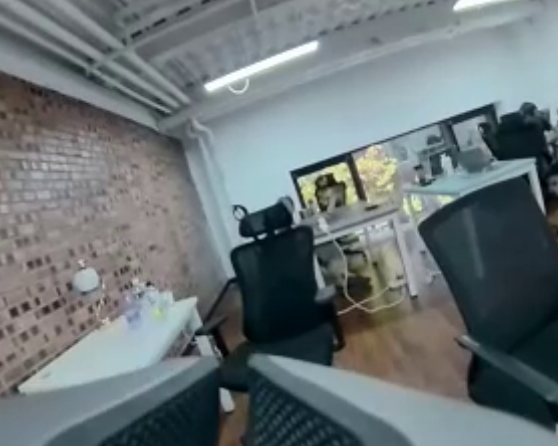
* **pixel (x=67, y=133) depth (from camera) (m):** 1.77
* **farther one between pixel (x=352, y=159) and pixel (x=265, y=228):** pixel (x=352, y=159)
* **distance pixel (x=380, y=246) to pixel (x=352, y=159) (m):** 1.33
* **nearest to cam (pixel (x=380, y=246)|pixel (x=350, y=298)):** pixel (x=350, y=298)
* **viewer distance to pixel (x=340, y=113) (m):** 4.18
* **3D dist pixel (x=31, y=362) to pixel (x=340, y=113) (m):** 4.33
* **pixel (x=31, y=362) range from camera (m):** 1.05
